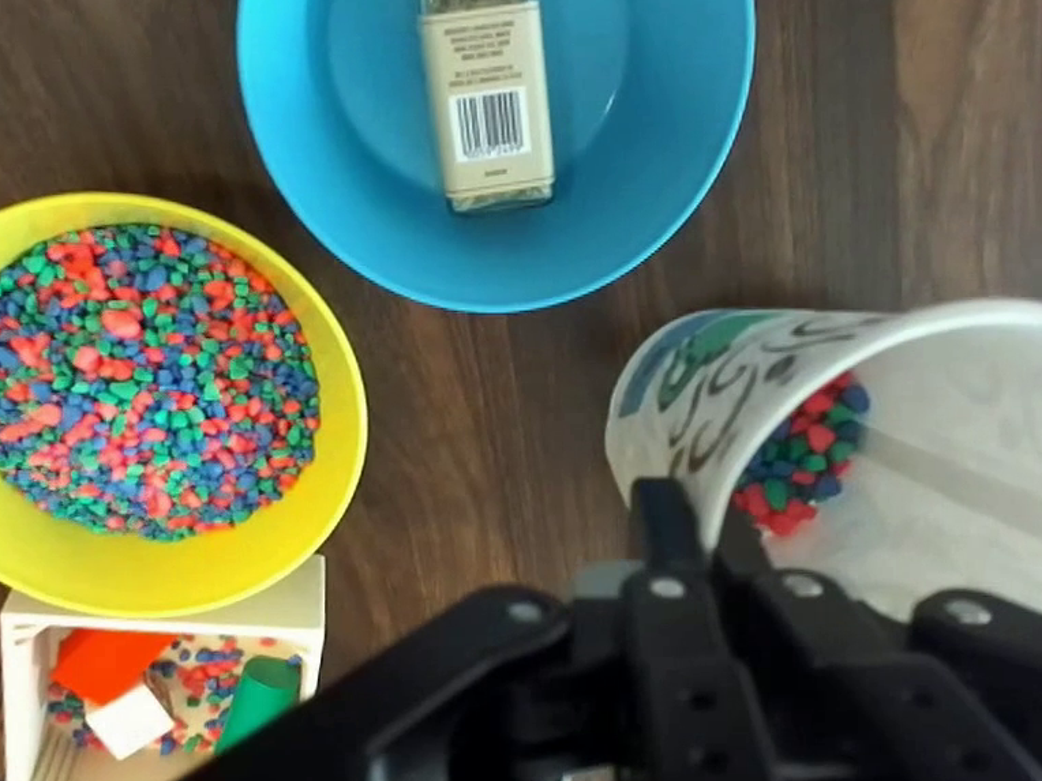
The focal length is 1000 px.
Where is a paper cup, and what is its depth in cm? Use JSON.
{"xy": [1041, 495], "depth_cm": 18.9}
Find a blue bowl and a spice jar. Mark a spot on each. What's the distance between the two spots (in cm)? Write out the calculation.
Blue bowl: at (647, 7), depth ≈ 38.5 cm
Spice jar: at (490, 102), depth ≈ 36.0 cm
Gap across the image ≈ 7.5 cm
Depth gap = 38.5 − 36.0 = 2.5 cm
Distance = √(gap across the image² + depth gap²) = √(7.5² + 2.5²) = 7.9 cm
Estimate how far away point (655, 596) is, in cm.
12.5
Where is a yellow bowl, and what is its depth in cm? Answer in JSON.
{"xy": [96, 573], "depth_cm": 42.0}
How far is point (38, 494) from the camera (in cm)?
41.5
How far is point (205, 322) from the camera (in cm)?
39.9
